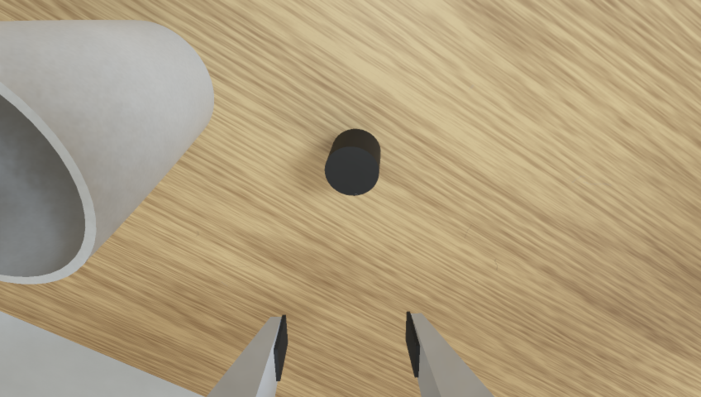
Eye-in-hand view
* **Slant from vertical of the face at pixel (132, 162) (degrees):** 4°
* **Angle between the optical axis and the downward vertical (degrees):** 31°
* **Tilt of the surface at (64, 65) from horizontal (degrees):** 86°
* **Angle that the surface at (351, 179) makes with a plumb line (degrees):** 90°
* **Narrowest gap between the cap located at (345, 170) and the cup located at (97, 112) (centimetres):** 3.9 cm
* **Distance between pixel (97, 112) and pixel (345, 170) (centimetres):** 6.3 cm
